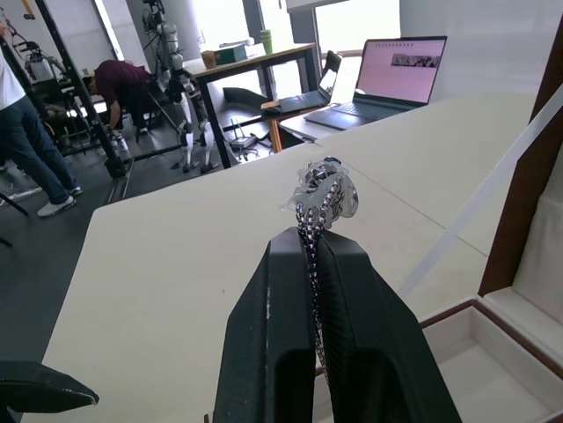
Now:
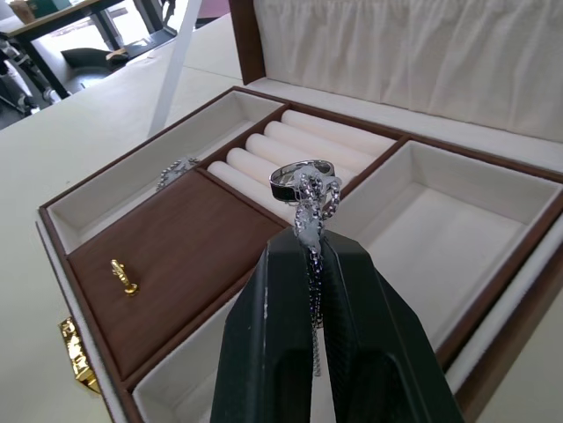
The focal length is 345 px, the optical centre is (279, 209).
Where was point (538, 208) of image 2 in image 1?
out of view
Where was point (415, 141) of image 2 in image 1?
out of view
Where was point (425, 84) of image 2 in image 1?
out of view
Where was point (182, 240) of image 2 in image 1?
out of view
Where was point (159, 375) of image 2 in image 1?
out of view
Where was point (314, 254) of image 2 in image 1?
moved
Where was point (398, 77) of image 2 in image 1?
out of view
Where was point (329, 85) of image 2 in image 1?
out of view
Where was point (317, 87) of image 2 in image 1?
out of view
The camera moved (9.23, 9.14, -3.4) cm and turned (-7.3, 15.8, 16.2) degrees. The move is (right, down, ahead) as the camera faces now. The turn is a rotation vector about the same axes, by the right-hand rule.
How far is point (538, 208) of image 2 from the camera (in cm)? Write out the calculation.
Match in image 1: out of view, so can't triangulate
Estimated depth: about 12.5 cm
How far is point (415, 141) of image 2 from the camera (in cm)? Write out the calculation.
Match in image 1: out of view, so can't triangulate
Estimated depth: about 15.3 cm
